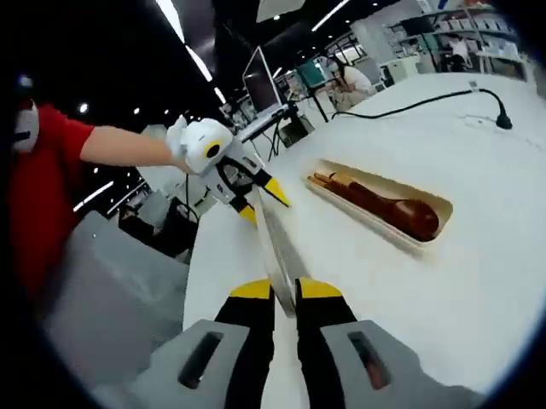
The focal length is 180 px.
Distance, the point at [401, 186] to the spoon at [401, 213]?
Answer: 37 millimeters
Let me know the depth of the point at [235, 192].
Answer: 274 millimeters
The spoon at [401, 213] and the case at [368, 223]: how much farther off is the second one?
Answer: 40 millimeters
